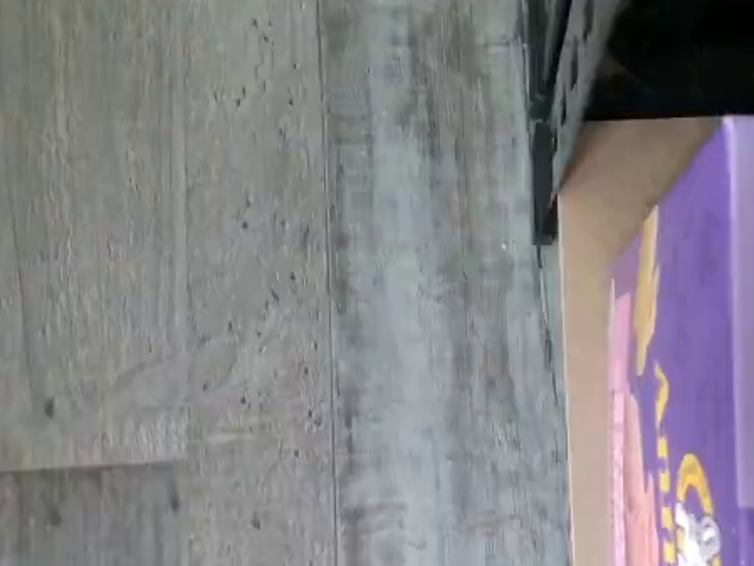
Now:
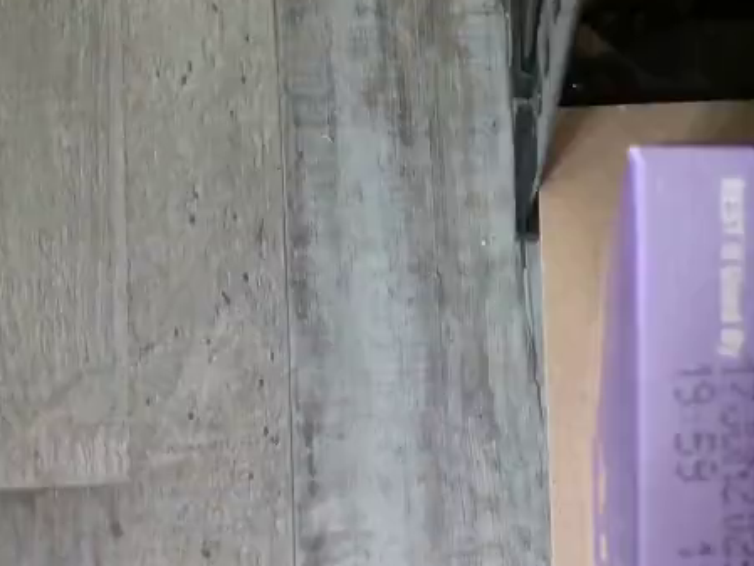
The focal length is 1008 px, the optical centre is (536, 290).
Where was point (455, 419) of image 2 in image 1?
[479, 403]
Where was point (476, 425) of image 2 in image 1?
[497, 409]
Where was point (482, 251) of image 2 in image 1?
[503, 253]
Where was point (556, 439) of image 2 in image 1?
[574, 410]
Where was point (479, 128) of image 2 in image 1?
[500, 144]
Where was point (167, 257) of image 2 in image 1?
[222, 259]
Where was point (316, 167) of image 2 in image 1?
[355, 179]
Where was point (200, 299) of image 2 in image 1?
[252, 297]
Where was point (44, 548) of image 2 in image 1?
[110, 519]
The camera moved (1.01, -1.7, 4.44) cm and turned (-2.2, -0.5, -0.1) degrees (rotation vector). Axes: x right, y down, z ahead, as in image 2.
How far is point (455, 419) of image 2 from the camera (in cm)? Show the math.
In image 1: (479, 403)
Lens distortion: small
With the camera's turn undone = (479, 403) rotated by (2.2, 0.5, 0.1) degrees = (488, 364)
Parallax in y = 364 - 419 = -55 px
Pixels from centre = 364 - 290 = 74 px
Depth = (focal length × move down - pixels from centre × move ahead) / parallax = (1008 × (-1.7) - 74 × 4.44) / (-55) = (-1713.6 - 328.56) / (-55) = -2042.16 / (-55) = 37.1 cm
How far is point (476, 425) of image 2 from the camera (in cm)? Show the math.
In image 1: (497, 409)
Lens distortion: small
With the camera's turn undone = (497, 409) rotated by (2.2, 0.5, 0.1) degrees = (506, 370)
Parallax in y = 370 - 425 = -55 px
Pixels from centre = 370 - 290 = 80 px
Depth = (focal length × move down - pixels from centre × move ahead) / parallax = (1008 × (-1.7) - 80 × 4.44) / (-55) = (-1713.6 - 355.2) / (-55) = -2068.8 / (-55) = 37.6 cm
